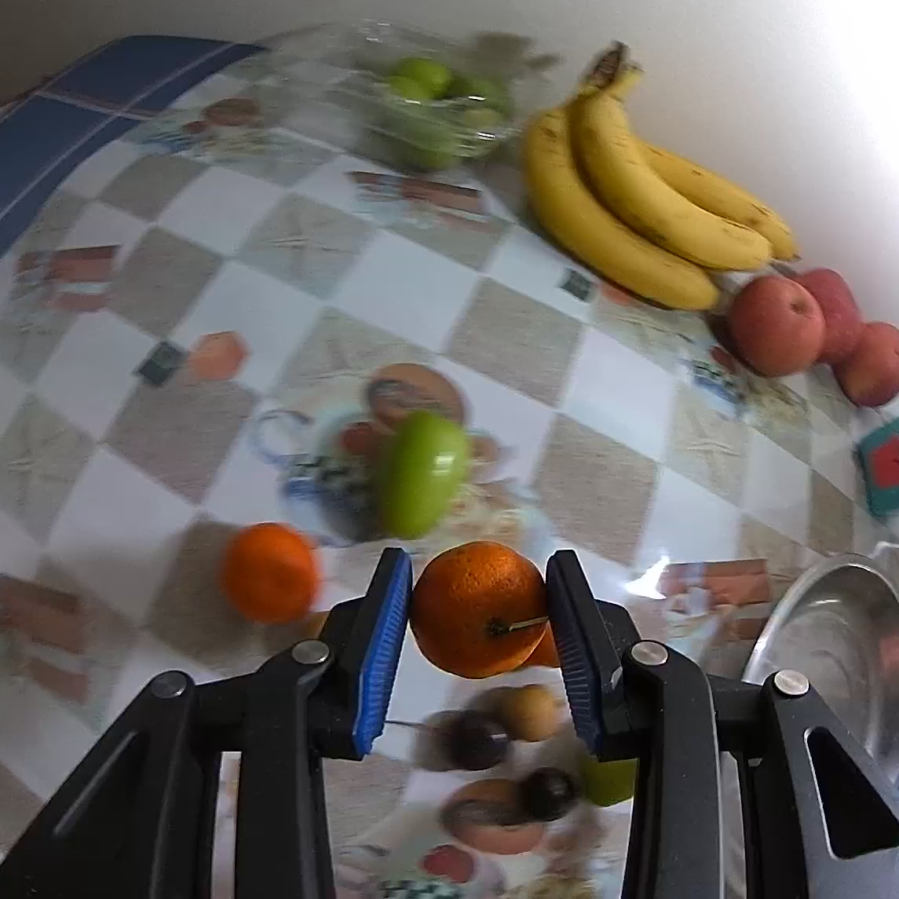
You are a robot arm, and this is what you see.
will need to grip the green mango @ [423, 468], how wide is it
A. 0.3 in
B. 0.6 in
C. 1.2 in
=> C
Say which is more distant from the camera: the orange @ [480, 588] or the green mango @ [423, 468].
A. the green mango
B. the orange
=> A
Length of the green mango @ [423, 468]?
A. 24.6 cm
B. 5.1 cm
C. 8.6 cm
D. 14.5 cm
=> B
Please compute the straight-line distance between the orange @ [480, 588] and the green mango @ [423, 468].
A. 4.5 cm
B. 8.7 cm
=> B
